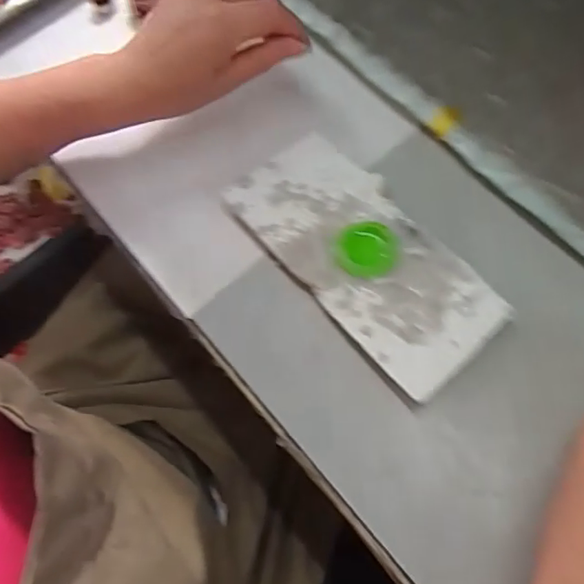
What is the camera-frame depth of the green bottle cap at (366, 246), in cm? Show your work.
Edge pixels: (335, 250), (398, 250)
Real size across the line of sight ≈ 4.1 cm
Size in the image = 398 − 335 = 63 px
Focal length ≈ 530 px
Distance from the camera = focal length × real size / size in the image = 530 × 4.1 / 63 = 34.5 cm
